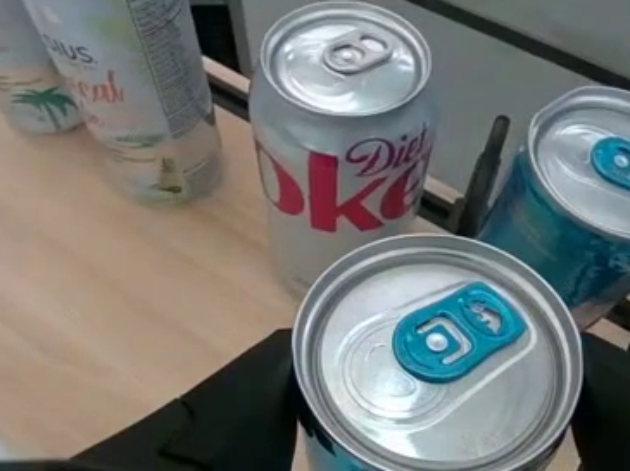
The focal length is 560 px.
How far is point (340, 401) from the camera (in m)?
0.094
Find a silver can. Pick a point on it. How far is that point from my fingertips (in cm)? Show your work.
Where the fingertips would meet: at (434, 354), depth ≈ 10.9 cm
Silver can: at (342, 109), depth ≈ 17.5 cm
Ahead = object depth − fingertip depth = 17.5 − 10.9 = 6.6 cm
Right of the fingertips ≈ -2.2 cm
Down from the fingertips ≈ -6.5 cm
Straight-line distance = √(ahead² + right² + down²) = √(6.6² + (-2.2)² + (-6.5)²) = 9.5 cm
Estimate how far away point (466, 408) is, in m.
0.095
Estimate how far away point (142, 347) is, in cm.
25.5
